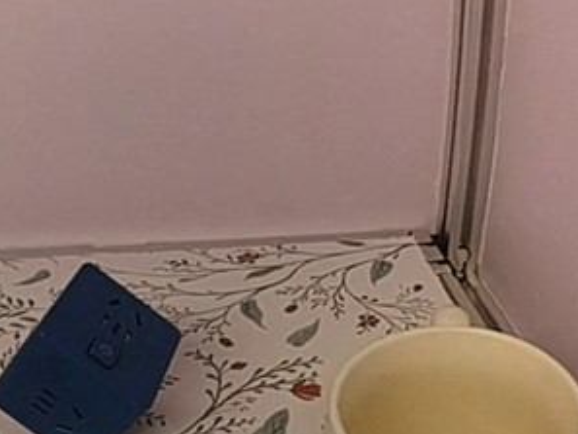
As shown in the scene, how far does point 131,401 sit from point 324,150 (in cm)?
28.4

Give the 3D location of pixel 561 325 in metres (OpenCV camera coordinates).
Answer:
(0.174, 0.069, 0.395)

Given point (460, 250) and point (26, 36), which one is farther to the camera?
point (460, 250)

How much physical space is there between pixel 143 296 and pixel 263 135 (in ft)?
0.50

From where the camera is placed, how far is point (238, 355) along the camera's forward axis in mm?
370

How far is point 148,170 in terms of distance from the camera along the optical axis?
49.1 cm

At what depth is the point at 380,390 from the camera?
0.25 meters

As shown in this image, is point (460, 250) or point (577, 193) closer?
point (577, 193)

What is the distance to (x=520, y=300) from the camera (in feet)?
1.49

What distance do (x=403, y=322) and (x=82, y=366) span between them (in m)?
0.21

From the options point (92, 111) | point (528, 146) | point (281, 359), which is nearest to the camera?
point (281, 359)

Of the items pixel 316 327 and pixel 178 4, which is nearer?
pixel 316 327

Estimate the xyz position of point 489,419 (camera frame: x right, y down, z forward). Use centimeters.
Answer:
(8.5, 8.5, 26.2)

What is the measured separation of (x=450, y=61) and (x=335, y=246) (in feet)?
0.54

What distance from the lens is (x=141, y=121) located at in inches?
18.63

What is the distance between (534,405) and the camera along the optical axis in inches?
9.47

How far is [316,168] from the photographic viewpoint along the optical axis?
0.51m

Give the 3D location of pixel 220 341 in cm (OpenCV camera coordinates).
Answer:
(-4.0, 7.3, 38.2)

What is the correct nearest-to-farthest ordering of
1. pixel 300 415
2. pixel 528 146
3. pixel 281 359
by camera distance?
pixel 300 415 < pixel 281 359 < pixel 528 146

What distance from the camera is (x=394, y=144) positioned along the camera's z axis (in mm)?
507

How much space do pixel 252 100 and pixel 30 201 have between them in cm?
18.9

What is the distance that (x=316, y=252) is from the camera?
477 mm

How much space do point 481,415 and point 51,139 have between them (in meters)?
0.36
